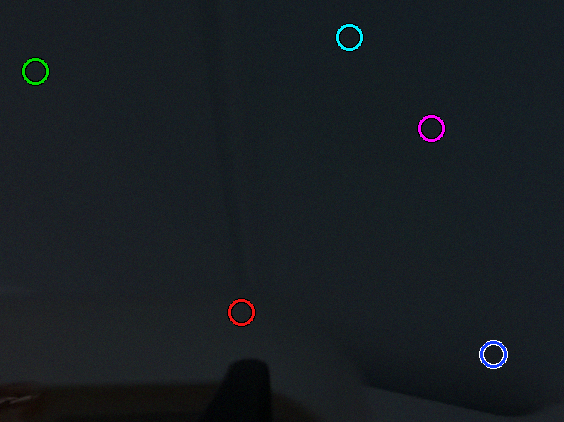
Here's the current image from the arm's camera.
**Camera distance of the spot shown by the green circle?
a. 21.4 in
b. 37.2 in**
a

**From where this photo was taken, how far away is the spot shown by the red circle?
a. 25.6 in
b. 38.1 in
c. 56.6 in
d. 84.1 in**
a

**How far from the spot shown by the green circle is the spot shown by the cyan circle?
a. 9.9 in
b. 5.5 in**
a

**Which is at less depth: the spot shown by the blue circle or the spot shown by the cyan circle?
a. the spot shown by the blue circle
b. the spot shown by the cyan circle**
b

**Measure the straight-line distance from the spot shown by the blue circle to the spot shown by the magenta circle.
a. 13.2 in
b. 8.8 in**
b

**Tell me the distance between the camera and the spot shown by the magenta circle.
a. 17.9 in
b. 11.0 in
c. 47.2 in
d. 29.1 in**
a

